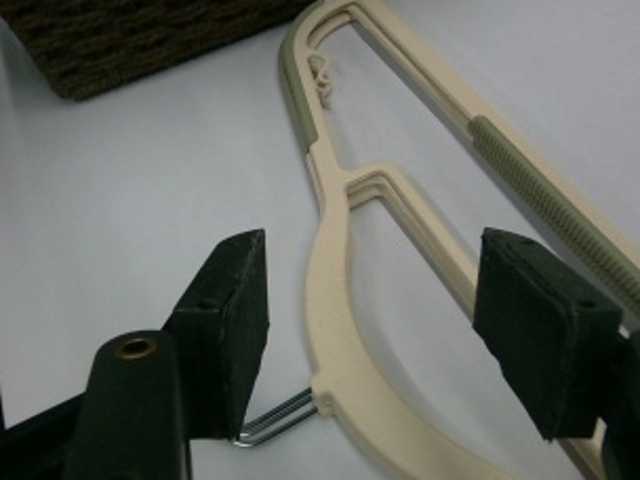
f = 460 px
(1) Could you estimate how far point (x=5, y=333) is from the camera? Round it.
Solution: 20 cm from the camera.
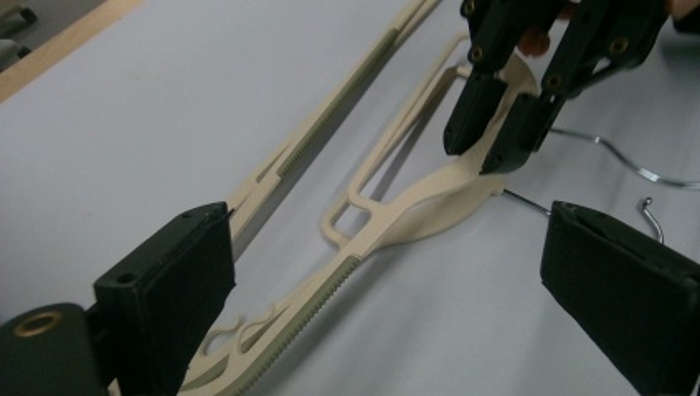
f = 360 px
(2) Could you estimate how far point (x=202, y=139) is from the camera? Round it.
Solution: 26 cm from the camera.
